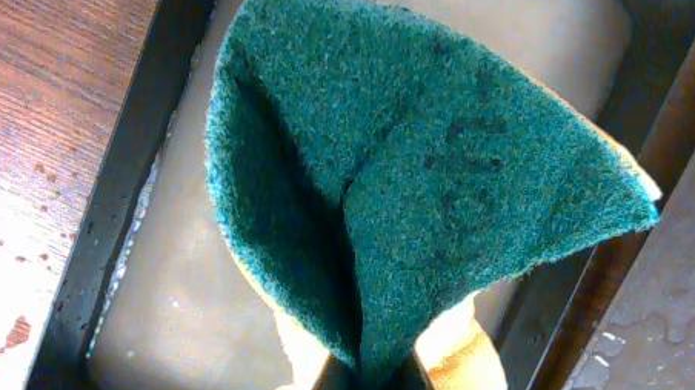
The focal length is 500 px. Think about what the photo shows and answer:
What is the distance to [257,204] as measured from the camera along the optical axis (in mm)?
90

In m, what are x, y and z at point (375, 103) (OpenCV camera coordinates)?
(0.005, -0.017, 0.092)

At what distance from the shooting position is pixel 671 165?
0.224 m

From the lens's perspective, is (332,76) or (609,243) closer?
(332,76)

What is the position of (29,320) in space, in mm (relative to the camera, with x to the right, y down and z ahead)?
(-147, 58, 240)

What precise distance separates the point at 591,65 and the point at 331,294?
185mm

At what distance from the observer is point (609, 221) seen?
8.1cm

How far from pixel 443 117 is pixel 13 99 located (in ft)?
0.710

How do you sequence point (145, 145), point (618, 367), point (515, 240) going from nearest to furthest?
1. point (515, 240)
2. point (145, 145)
3. point (618, 367)

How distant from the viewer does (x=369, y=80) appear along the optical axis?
91 millimetres

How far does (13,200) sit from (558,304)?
0.247 meters

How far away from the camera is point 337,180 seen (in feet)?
0.311

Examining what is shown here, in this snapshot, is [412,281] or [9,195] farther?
[9,195]

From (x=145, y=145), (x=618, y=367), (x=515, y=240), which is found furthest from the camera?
(x=618, y=367)

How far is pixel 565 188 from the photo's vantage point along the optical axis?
84mm

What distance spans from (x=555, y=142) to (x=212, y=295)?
0.617 feet

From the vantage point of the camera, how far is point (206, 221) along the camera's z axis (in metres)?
0.231

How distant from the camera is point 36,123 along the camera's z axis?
0.750ft

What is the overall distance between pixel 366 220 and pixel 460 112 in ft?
0.085

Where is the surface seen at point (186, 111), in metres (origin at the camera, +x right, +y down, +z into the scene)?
(-0.070, -0.037, 0.224)

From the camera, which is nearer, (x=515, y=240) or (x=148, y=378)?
(x=515, y=240)

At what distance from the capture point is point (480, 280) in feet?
0.280
